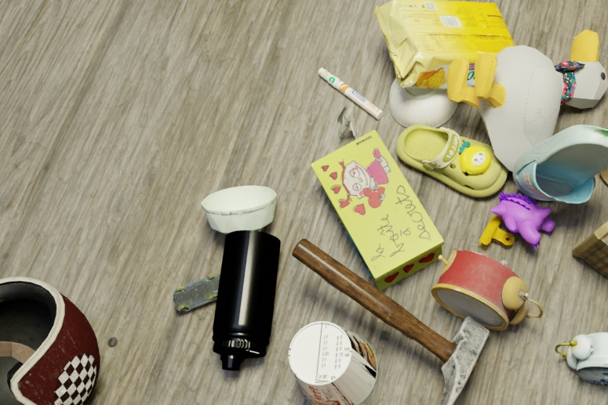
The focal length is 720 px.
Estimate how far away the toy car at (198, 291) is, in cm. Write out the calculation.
Edge pixels: (173, 302), (218, 285)
True span parallel to the image plane ≈ 7.6 cm
Span in the image = √((218 − 173)² + (302 − 285)²) = 48 px
Distance = focal length × true span ÷ span in the image = 720 × 7.6 ÷ 48 = 114.0 cm
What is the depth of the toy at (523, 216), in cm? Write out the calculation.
Edge pixels: (499, 194), (552, 232)
True span parallel to the image plane ≈ 9.9 cm
Span in the image = √((552 − 499)² + (232 − 194)²) = 65 px
Distance = focal length × true span ÷ span in the image = 720 × 9.9 ÷ 65 = 109.7 cm
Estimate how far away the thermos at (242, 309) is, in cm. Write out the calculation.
Edge pixels: (253, 231), (237, 370)
True span parallel to the image plane ≈ 21.1 cm
Span in the image = √((253 − 237)² + (370 − 231)²) = 140 px
Distance = focal length × true span ÷ span in the image = 720 × 21.1 ÷ 140 = 108.5 cm
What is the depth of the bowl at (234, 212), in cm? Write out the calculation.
Edge pixels: (201, 205), (277, 196)
True span parallel to the image plane ≈ 12.1 cm
Span in the image = √((277 − 201)² + (205 − 196)²) = 77 px
Distance = focal length × true span ÷ span in the image = 720 × 12.1 ÷ 77 = 113.1 cm
